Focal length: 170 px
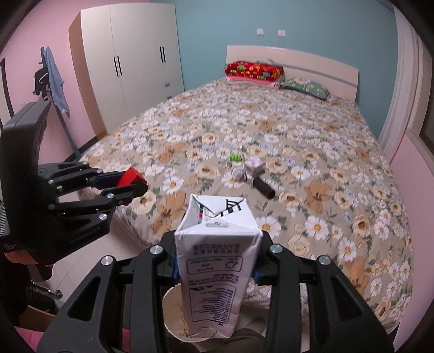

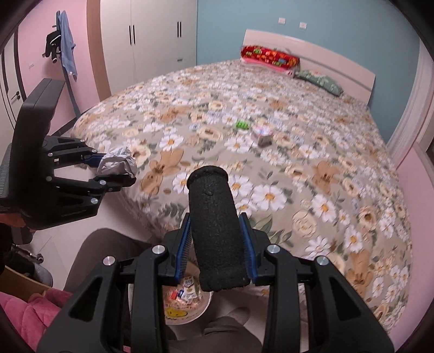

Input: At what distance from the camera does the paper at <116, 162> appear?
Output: Looks like 6.4 inches.
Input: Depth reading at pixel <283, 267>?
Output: About 2.5 inches from the camera.
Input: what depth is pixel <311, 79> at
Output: It's 50.9 inches away.
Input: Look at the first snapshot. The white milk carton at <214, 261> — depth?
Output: Roughly 2.8 inches.
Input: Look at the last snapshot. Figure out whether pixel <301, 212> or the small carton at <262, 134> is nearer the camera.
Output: Pixel <301, 212> is closer.
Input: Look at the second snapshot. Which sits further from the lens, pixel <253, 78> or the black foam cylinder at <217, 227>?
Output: Pixel <253, 78>.
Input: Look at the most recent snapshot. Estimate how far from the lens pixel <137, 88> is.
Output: Roughly 35.5 inches from the viewpoint.
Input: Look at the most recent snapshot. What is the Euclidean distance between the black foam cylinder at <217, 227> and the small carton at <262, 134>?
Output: It's about 18.1 inches.
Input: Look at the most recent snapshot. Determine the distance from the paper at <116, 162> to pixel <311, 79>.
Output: They're about 74.0 inches apart.
